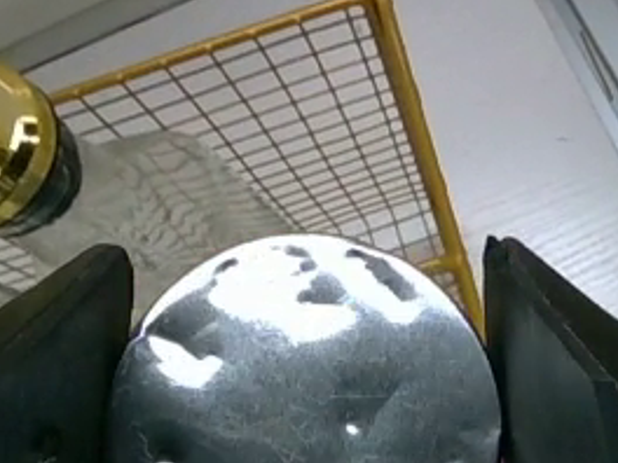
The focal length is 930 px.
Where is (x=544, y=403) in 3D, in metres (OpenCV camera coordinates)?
(0.021, 0.015, 0.084)

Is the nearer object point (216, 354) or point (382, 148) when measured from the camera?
point (216, 354)

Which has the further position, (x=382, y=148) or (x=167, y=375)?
(x=382, y=148)

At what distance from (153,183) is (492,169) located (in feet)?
0.888

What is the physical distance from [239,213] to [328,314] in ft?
0.485

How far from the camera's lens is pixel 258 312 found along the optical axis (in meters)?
0.120

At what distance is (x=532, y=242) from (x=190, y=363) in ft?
1.191

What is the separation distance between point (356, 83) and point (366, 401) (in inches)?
14.21

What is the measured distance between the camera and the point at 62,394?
90 millimetres

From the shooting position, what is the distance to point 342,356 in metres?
0.117

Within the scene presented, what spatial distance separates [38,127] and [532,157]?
0.333 m

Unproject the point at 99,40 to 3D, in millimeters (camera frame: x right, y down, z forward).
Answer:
(-124, -113, 544)

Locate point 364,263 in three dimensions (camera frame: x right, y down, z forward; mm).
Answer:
(7, 4, 121)

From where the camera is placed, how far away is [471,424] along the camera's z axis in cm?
7.9

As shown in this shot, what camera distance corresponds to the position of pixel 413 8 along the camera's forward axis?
1.648 ft

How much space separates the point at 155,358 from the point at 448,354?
0.100 ft

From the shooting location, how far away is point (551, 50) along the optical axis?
0.482 metres

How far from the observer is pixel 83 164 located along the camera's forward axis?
0.667 feet

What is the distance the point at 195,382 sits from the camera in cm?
11.6

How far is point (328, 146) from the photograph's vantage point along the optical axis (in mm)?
493
